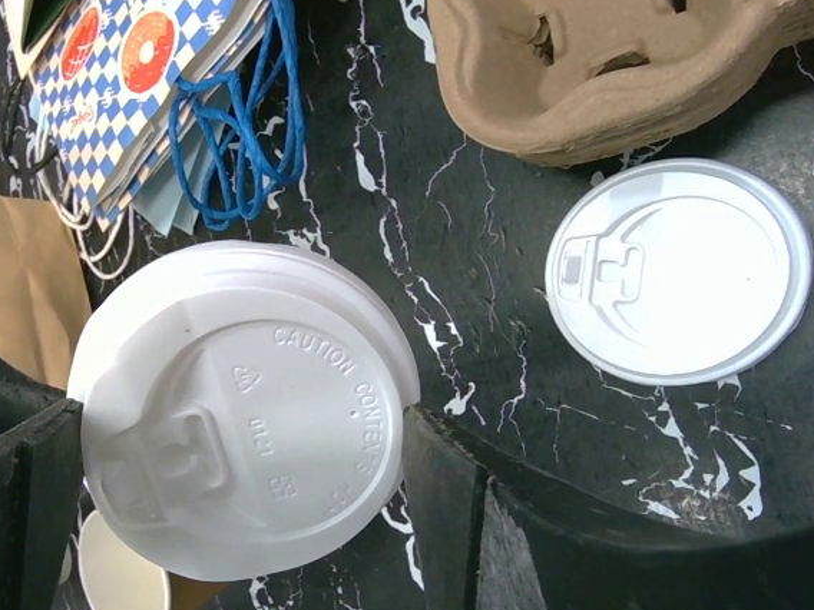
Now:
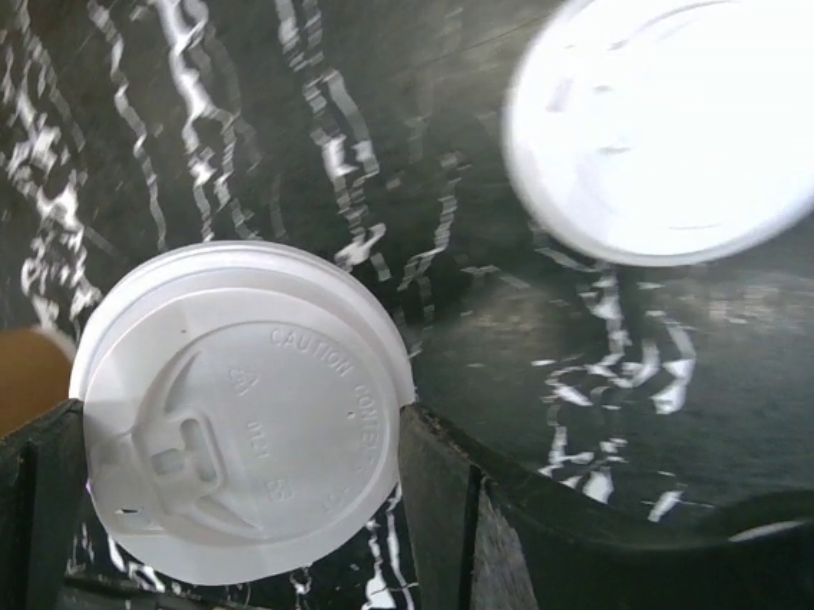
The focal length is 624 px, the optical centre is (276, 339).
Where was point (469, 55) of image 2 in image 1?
[517, 252]
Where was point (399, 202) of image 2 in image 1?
[485, 362]
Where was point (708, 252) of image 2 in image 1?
[721, 367]
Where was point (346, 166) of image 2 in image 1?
[440, 341]
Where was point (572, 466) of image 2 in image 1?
hidden
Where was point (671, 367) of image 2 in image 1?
[740, 474]
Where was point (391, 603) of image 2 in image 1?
out of view
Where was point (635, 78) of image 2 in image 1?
[622, 252]
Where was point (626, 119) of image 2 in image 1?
[624, 280]
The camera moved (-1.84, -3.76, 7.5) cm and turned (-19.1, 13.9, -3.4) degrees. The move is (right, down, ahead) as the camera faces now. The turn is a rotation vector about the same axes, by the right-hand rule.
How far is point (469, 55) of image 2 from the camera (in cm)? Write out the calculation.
Match in image 1: (517, 252)
Lens distortion: small
Corrected for the turn = (517, 252) rotated by (19.1, -13.9, 3.4) degrees = (381, 45)
Shift in x = 381 − 469 = -88 px
Pixels from centre = 381 − 276 = 105 px
Depth = (focal length × move right − pixels from centre × move ahead) ÷ shift = (624 × (-1.84) − 105 × 7.5) ÷ (-88) = (-1148.16 − 787.5) ÷ (-88) = -1935.66 ÷ (-88) = 22.0 cm
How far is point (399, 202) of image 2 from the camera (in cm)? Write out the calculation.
Match in image 1: (485, 362)
Lens distortion: small
Corrected for the turn = (485, 362) rotated by (19.1, -13.9, 3.4) degrees = (335, 160)
Shift in x = 335 − 399 = -64 px
Pixels from centre = 335 − 276 = 59 px
Depth = (focal length × move right − pixels from centre × move ahead) ÷ shift = (624 × (-1.84) − 59 × 7.5) ÷ (-64) = (-1148.16 − 442.5) ÷ (-64) = -1590.66 ÷ (-64) = 24.9 cm
